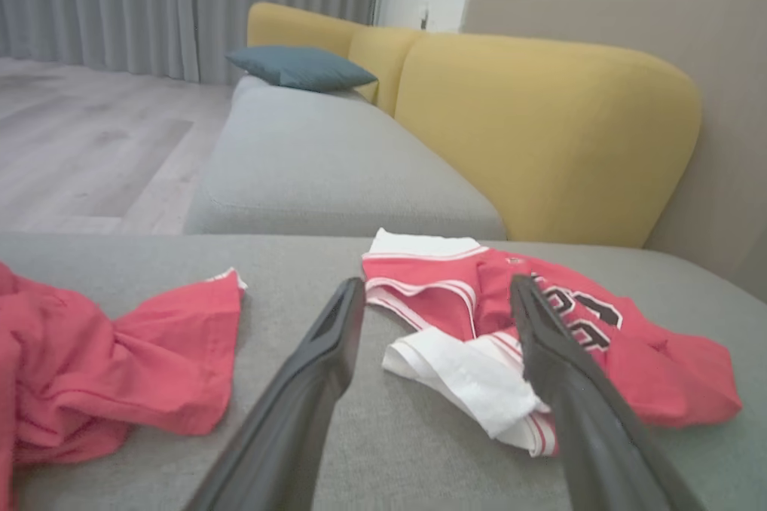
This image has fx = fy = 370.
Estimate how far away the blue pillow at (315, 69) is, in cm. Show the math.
Physical span ≈ 63.3 cm
Opposite edges: (229, 60), (375, 76)
Span in pixels = √((375 − 229)² + (76 − 60)²) = 147 px
Distance from the camera = focal length × physical span / span in pixels = 370 × 63.3 / 147 = 159.3 cm
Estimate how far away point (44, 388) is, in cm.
16.5
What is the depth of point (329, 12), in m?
3.120
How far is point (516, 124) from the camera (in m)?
0.789
